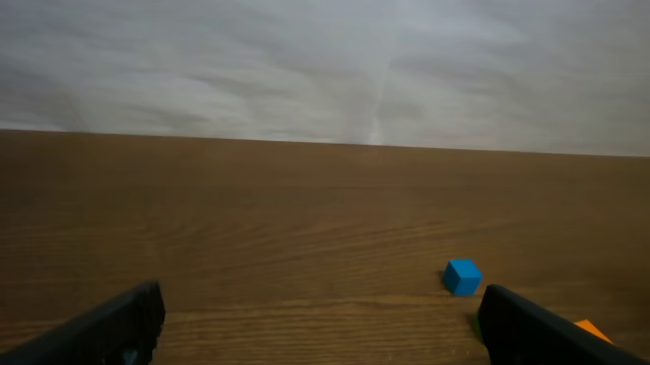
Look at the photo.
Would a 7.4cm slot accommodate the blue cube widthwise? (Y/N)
Y
